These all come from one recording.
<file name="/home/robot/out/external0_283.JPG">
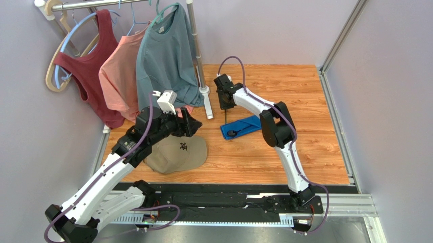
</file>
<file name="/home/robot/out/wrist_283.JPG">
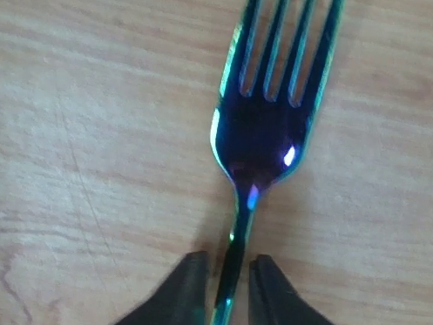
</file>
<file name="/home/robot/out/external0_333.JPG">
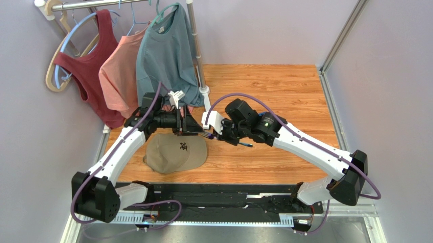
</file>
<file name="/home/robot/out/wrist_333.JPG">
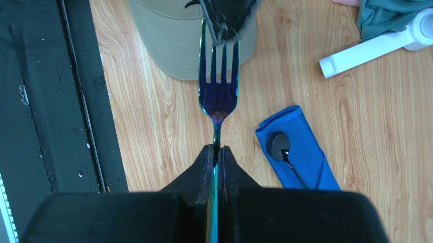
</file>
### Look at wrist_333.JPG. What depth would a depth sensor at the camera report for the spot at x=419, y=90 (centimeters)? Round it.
40 centimetres

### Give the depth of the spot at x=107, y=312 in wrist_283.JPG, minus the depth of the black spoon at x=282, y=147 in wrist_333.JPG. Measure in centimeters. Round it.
-19 centimetres

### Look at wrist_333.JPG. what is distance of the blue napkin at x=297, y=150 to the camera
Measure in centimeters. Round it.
36 centimetres

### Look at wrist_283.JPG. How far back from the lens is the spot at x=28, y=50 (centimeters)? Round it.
14 centimetres

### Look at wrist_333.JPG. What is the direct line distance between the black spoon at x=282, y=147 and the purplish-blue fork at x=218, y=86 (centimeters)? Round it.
25 centimetres

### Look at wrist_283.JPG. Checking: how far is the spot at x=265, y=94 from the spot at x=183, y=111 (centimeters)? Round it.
2 centimetres

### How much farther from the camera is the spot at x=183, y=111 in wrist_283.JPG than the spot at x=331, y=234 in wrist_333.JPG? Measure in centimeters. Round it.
11 centimetres

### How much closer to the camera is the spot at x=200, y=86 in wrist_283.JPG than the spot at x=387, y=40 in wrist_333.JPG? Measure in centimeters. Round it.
21 centimetres

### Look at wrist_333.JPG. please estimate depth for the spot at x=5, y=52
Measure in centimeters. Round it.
29 centimetres

